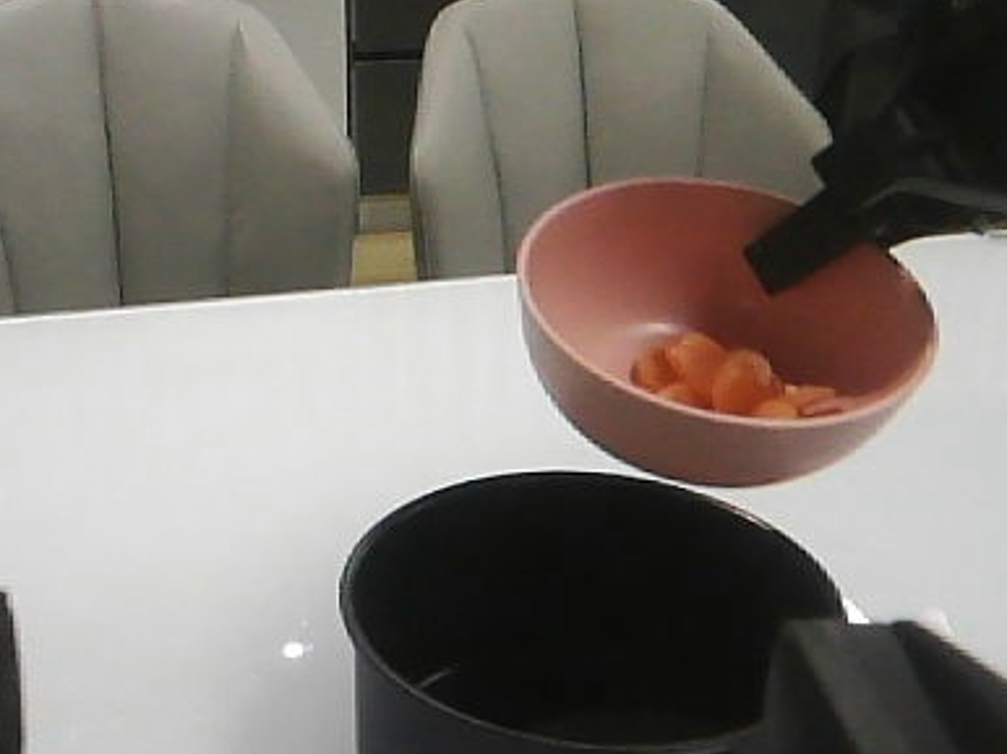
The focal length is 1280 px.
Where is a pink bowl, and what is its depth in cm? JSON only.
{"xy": [632, 264], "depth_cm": 46.6}
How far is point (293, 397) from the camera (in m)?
0.793
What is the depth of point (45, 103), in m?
1.334
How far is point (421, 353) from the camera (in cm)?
85.6
